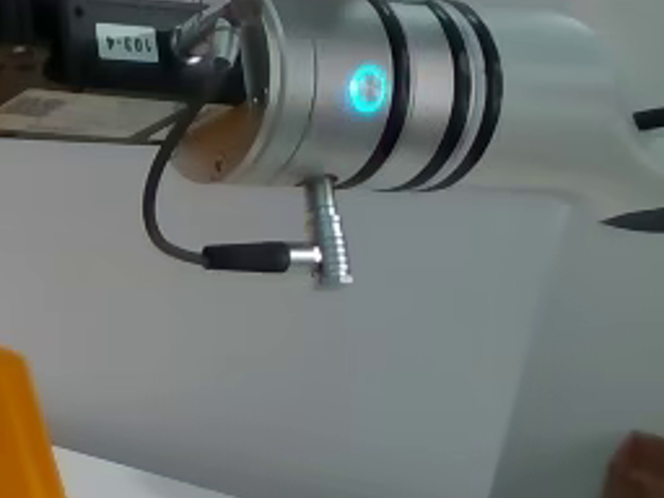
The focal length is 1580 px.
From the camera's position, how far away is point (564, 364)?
2.873 m

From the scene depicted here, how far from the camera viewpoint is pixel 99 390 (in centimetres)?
85.7

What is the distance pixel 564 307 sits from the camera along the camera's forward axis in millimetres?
2851

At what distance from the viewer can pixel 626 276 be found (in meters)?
2.832

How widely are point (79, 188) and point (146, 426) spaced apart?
0.136 metres

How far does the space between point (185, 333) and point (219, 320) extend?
0.020 meters

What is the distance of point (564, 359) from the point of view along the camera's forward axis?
2.871 meters

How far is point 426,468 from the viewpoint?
2.825ft

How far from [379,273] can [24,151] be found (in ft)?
0.659

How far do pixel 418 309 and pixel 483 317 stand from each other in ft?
0.110

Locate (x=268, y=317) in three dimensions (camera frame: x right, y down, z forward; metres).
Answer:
(-0.034, 0.037, 0.849)

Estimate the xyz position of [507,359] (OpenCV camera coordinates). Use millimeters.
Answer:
(92, 59, 853)

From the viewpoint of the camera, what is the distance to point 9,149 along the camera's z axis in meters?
0.842

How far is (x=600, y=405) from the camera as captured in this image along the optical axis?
113.51 inches

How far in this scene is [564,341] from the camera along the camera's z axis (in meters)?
2.865

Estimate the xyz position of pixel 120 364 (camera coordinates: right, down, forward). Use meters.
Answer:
(-0.114, 0.063, 0.855)
